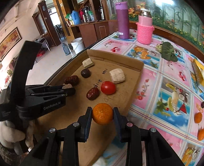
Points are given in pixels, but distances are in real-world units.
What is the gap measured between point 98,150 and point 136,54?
31.7cm

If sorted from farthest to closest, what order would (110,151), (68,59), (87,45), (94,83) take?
(68,59)
(87,45)
(94,83)
(110,151)

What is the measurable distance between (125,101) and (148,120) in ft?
0.222

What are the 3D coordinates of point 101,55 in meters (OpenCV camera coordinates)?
(-0.001, -0.092, 0.257)

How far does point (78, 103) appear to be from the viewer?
18.1cm

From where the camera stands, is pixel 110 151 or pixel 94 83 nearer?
pixel 110 151

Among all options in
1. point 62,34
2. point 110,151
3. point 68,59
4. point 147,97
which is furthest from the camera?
point 62,34

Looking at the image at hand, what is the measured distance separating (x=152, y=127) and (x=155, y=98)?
0.231 feet

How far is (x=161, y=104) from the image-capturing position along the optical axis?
147mm

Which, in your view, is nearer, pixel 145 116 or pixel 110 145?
pixel 110 145

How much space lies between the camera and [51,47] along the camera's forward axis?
312.0 centimetres

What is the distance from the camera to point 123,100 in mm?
171

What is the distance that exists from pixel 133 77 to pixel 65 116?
0.200 m

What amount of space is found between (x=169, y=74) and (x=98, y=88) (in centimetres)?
23.5

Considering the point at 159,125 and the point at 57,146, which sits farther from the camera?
the point at 159,125

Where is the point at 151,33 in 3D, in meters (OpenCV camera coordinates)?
(0.230, -0.238, 0.272)

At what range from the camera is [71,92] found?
179 mm

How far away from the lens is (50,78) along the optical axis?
267 millimetres

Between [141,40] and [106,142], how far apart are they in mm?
422

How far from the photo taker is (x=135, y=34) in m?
0.407

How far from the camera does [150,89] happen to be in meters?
0.177

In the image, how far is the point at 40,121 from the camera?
16.2cm

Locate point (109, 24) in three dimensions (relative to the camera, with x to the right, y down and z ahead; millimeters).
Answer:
(137, -1012, 1123)
